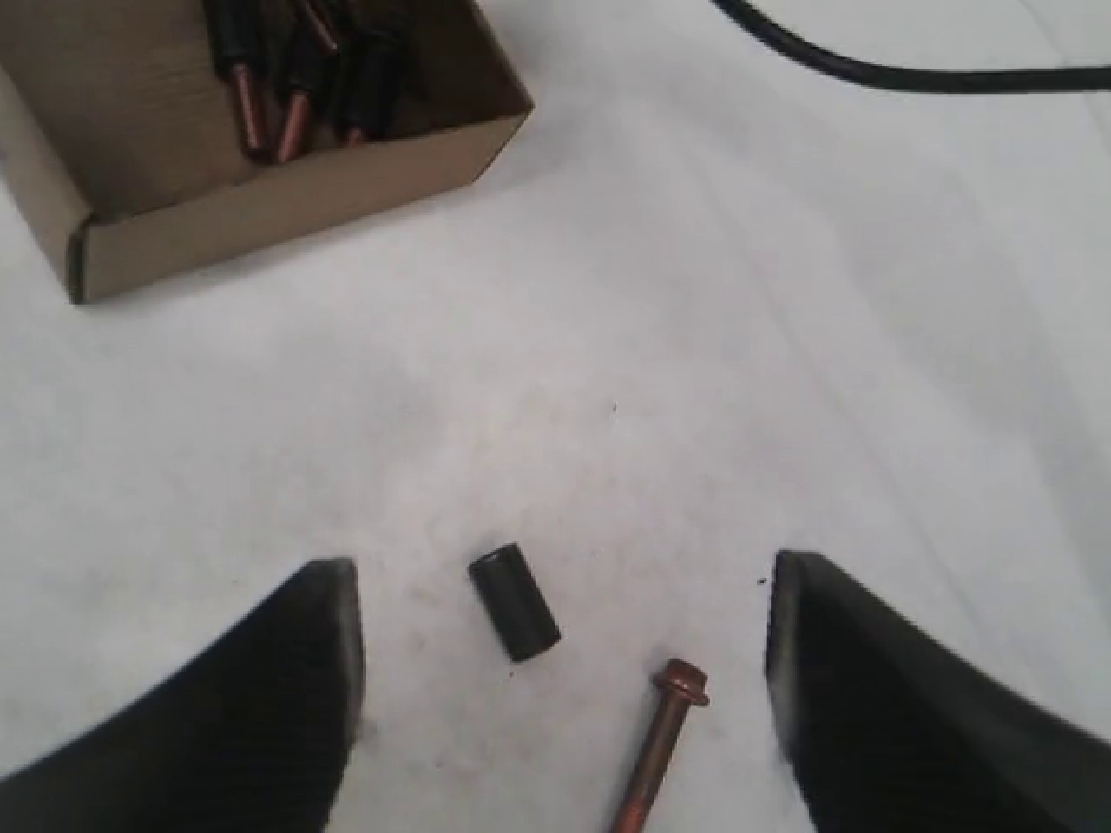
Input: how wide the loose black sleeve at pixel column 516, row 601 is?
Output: 1.7 centimetres
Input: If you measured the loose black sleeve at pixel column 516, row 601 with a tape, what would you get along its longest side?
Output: 3.5 centimetres
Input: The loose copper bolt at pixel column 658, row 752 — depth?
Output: 28.4 centimetres
